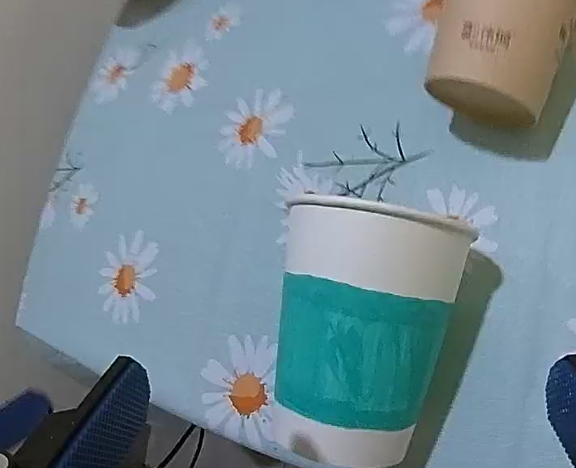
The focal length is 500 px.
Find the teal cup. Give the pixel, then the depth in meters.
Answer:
[369,328], 0.156 meters

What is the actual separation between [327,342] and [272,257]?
10.7cm

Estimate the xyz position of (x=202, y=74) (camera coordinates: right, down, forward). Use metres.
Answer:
(-0.065, -0.116, 0.350)

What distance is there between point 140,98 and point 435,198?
27.3 centimetres

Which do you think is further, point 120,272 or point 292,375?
point 120,272

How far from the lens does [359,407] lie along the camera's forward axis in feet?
0.516

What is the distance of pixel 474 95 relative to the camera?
0.185 meters

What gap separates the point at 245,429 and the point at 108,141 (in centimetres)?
27.1

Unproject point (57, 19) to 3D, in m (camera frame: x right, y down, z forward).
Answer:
(-0.371, -0.333, 0.674)

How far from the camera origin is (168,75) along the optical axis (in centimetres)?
37.7

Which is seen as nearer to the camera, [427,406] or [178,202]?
[427,406]

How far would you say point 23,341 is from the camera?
2.245 ft

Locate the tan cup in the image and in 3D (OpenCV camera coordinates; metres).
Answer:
[507, 4], at (0.082, -0.089, 0.163)

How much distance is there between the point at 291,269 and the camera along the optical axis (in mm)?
175

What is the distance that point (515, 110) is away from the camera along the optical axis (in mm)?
179

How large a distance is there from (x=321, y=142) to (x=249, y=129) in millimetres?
57

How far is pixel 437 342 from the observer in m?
0.168

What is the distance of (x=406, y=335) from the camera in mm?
158

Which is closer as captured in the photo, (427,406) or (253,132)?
(427,406)
